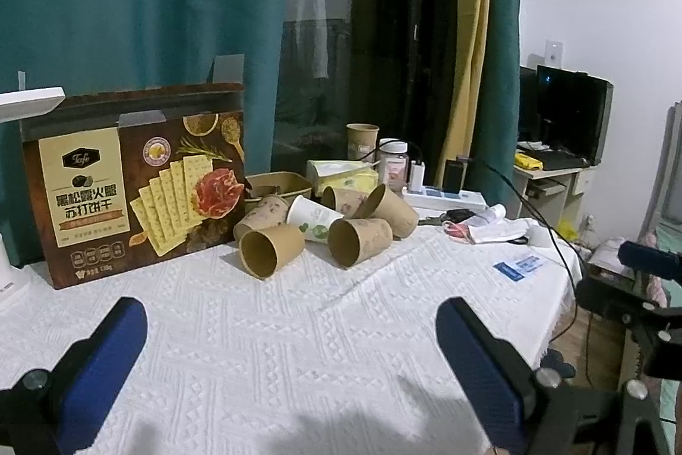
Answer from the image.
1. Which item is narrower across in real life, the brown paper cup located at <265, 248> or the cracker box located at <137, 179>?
the brown paper cup
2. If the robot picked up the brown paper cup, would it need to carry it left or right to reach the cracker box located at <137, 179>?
left
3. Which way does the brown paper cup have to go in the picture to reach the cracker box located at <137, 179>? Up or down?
up
